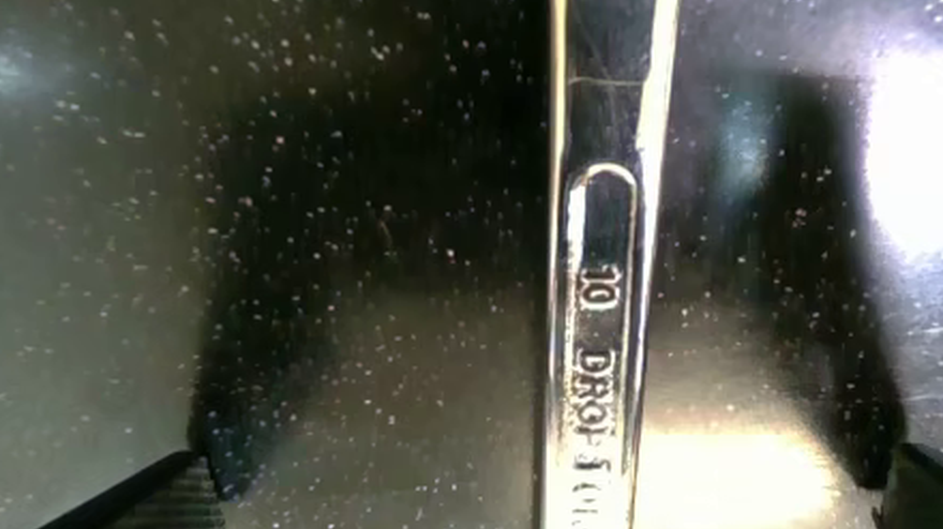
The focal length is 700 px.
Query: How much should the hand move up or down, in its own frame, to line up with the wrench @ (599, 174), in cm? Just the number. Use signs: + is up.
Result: 4.9
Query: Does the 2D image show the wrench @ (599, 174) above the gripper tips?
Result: yes
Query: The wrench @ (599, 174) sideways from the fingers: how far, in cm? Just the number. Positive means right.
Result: 0.7
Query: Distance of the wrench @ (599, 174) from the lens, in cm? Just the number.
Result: 7.3
